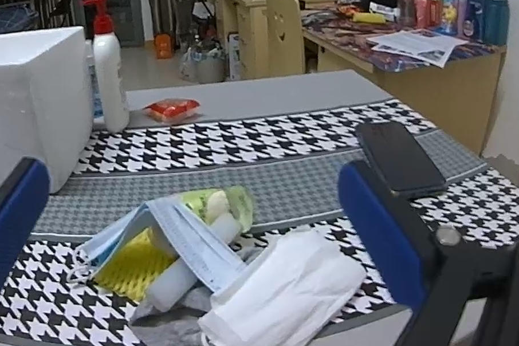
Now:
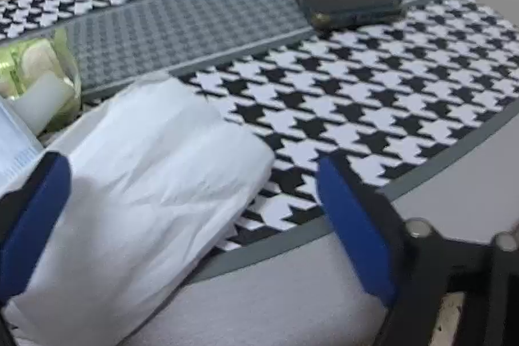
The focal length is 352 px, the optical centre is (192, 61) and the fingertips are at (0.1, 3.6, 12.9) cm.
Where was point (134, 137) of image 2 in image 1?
[297, 260]
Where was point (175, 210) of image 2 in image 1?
[319, 298]
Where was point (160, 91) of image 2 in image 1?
[307, 236]
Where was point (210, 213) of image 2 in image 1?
[333, 301]
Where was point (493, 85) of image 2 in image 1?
[496, 237]
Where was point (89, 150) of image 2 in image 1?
[274, 265]
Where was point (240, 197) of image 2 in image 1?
[348, 294]
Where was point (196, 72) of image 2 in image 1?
[314, 223]
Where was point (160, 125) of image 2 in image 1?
[310, 254]
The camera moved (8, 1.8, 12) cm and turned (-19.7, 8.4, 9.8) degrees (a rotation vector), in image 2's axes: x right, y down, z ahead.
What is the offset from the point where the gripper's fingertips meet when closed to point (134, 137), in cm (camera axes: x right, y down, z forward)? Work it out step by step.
Same point in image 1: (297, 260)
Lens distortion: too large to triangulate
Depth by eye ~ 13.8 cm
Right of the camera = (x - centre x) * depth / focal length = (134 - 192) * 13.8 / 352 = -2.3 cm
Down from the camera = (y - centre y) * depth / focal length = (137 - 61) * 13.8 / 352 = 3.0 cm
From the fingertips = (right, down, depth) - fingertips = (-2.3, 3.0, 13.8) - (0.1, 3.6, 12.9) = (-2.4, -0.6, 0.9) cm
Would closing now pinch that exact spot? maybe
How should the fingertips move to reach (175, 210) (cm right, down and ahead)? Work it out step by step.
Same point in image 1: (319, 298)
Lens distortion: too large to triangulate
Depth by eye ~ 11.8 cm
Right of the camera ~ -0.6 cm
Down from the camera ~ 5.3 cm
From the fingertips = (right, down, depth) - fingertips = (-0.6, 5.3, 11.8) - (0.1, 3.6, 12.9) = (-0.7, 1.7, -1.1) cm
Would closing now pinch that exact spot? maybe
